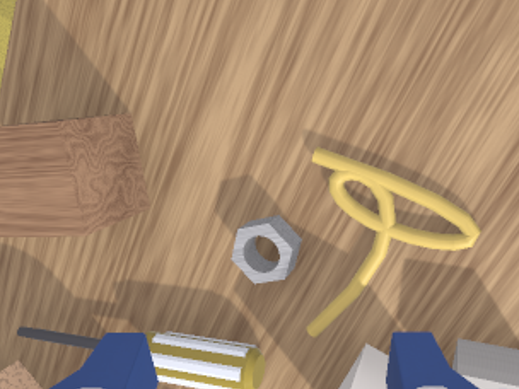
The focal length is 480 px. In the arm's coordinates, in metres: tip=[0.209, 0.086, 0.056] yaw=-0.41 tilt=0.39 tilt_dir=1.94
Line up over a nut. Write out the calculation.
Nut: pixel (255, 260)
Going straight down, the gripper lands at: (347, 242)
Error right in the picture: about -0.040 m
Error up in the picture: about -0.010 m
Picture right, in the arm's axes = (cos(yaw), sin(yaw)) = (cos(-0.41), sin(-0.41)) = (0.917, -0.399)
Picture up, in the arm's axes = (-sin(yaw), cos(yaw)) = (0.399, 0.917)
Move = error right * picture right + error up * picture up = -0.040 * (0.917, -0.399) + (-0.010) * (0.399, 0.917) = (-0.041, 0.007) m
New position = tip + move = (0.209, 0.086) + (-0.041, 0.007) = (0.168, 0.093) m
Distance to move = sqrt((-0.041)^2 + 0.007^2) = 0.042 m
Lined up already (within 0.02 m)? 0.042 >= 0.02, so no
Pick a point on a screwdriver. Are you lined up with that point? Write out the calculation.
Screwdriver: pixel (186, 359)
Going straight down, the gripper lands at: (347, 242)
Error right in the picture: about -0.072 m
Error up in the picture: about -0.058 m
Picture right, in the arm's axes = (cos(yaw), sin(yaw)) = (cos(-0.41), sin(-0.41)) = (0.917, -0.399)
Picture up, in the arm's axes = (-sin(yaw), cos(yaw)) = (0.399, 0.917)
Move = error right * picture right + error up * picture up = -0.072 * (0.917, -0.399) + (-0.058) * (0.399, 0.917) = (-0.089, -0.024) m
New position = tip + move = (0.209, 0.086) + (-0.089, -0.024) = (0.120, 0.062) m
Distance to move = sqrt((-0.089)^2 + (-0.024)^2) = 0.092 m
Lined up (within 0.02 m)? 0.092 >= 0.02, so no
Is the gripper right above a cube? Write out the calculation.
Cube: pixel (60, 174)
Going straight down, the gripper lands at: (347, 242)
Error right in the picture: about -0.104 m
Error up in the picture: about 0.032 m
Picture right, in the arm's axes = (cos(yaw), sin(yaw)) = (cos(-0.41), sin(-0.41)) = (0.917, -0.399)
Picture up, in the arm's axes = (-sin(yaw), cos(yaw)) = (0.399, 0.917)
Move = error right * picture right + error up * picture up = -0.104 * (0.917, -0.399) + 0.032 * (0.399, 0.917) = (-0.083, 0.071) m
New position = tip + move = (0.209, 0.086) + (-0.083, 0.071) = (0.126, 0.157) m
Distance to move = sqrt((-0.083)^2 + 0.071^2) = 0.109 m
Lined up (within 0.02 m)? 0.109 >= 0.02, so no
